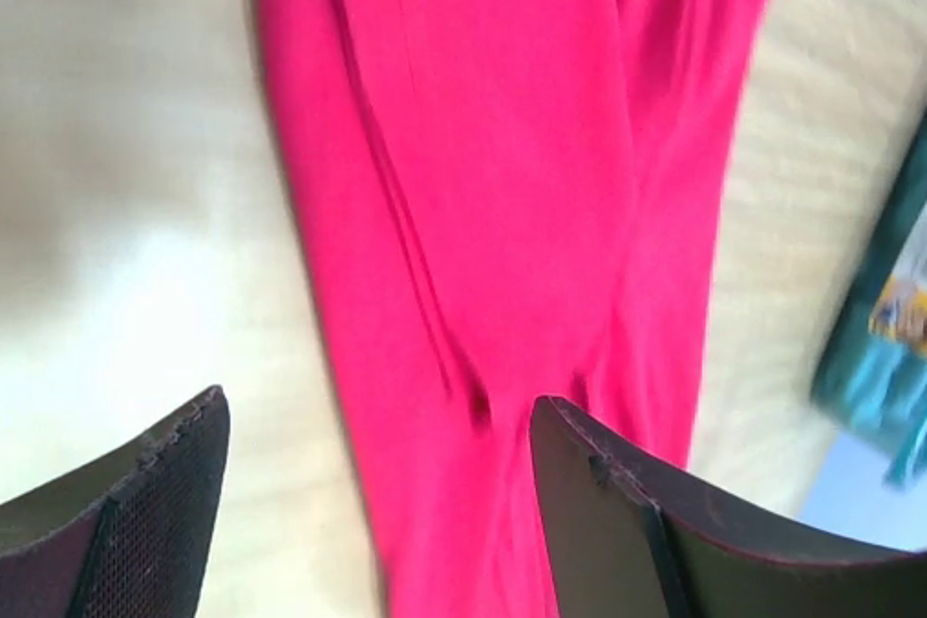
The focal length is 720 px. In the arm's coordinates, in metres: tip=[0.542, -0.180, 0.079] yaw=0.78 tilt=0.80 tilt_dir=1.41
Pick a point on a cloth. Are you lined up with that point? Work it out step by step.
Cloth: at (505, 55)
Spot straight below the gripper: (234, 304)
Gap right in the image ≈ 0.089 m
Gap up in the image ≈ 0.059 m
Image right, in the arm's axes = (cos(yaw), sin(yaw)) = (cos(0.78), sin(0.78)) = (0.711, 0.703)
Image up, in the arm's axes = (-sin(yaw), cos(yaw)) = (-0.703, 0.711)
Move = gap right × image right + gap up × image up = 0.089 × (0.711, 0.703) + 0.059 × (-0.703, 0.711) = (0.022, 0.105) m
Target = tip + move = (0.542, -0.180) + (0.022, 0.105) = (0.564, -0.075) m
Length of the move = √(0.022² + 0.105²) = 0.107 m
Lined up (within 0.02 m)? 0.107 ≥ 0.02, so no
